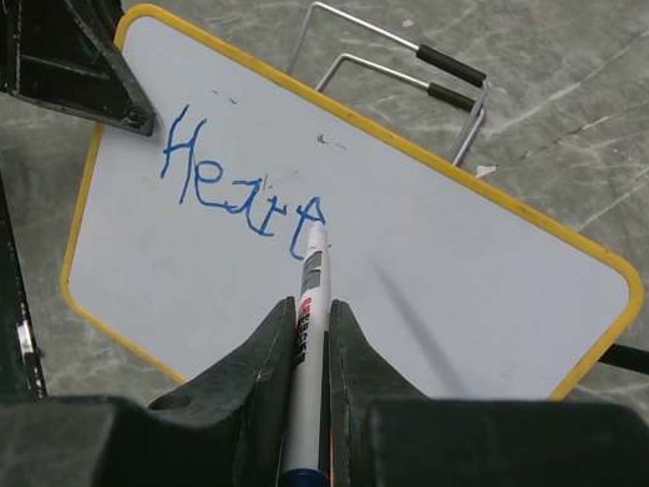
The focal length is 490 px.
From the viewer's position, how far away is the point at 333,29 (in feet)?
1.63

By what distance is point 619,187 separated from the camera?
15.88 inches

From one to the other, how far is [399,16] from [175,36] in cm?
30.6

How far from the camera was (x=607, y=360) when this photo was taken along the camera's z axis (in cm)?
27.9

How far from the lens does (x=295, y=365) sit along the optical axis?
0.384 feet

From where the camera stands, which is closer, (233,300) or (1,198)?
(233,300)

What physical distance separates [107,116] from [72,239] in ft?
0.30

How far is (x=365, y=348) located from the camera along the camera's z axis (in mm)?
107

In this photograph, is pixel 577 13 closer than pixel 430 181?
No

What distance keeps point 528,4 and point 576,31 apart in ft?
0.18

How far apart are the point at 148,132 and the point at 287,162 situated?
0.270 feet

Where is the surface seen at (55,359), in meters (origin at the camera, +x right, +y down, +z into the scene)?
(-0.230, 0.099, 0.417)

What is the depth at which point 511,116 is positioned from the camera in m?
0.44

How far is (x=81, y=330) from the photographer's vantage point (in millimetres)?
422

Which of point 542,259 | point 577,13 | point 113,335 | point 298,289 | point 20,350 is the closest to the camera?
point 542,259

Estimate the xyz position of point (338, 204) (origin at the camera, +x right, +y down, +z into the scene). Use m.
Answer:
(0.007, -0.019, 0.248)

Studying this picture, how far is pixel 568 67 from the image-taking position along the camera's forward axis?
448 millimetres

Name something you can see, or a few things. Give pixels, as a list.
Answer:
- wire board stand (451,96)
